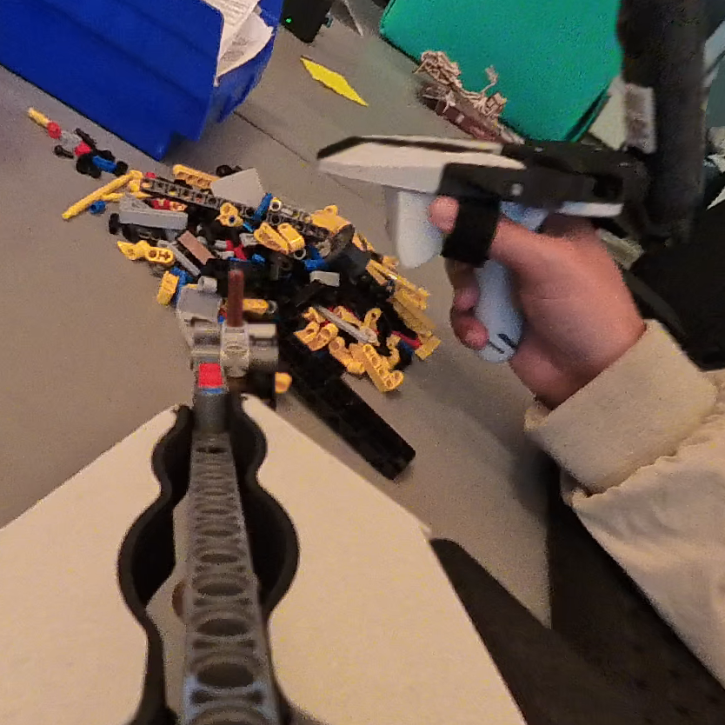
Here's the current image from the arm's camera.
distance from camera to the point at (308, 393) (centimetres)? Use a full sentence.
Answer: The point at (308, 393) sits 37.1 cm from the camera.
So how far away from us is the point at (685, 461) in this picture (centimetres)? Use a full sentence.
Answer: The depth at the point at (685, 461) is 38.4 cm.
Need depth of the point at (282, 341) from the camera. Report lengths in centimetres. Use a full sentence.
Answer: The depth at the point at (282, 341) is 38.3 cm.
